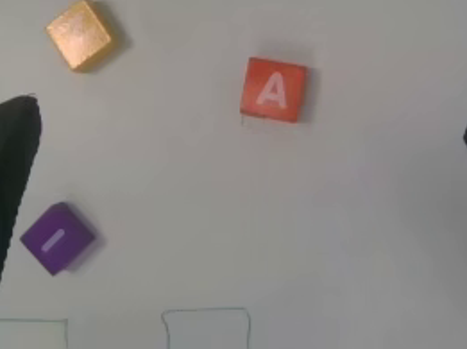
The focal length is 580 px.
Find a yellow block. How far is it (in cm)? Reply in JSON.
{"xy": [81, 36], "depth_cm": 31.7}
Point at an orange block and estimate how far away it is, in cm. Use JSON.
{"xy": [276, 79], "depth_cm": 30.1}
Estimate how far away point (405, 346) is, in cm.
31.3
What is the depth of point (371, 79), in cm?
30.8
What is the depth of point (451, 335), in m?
0.308
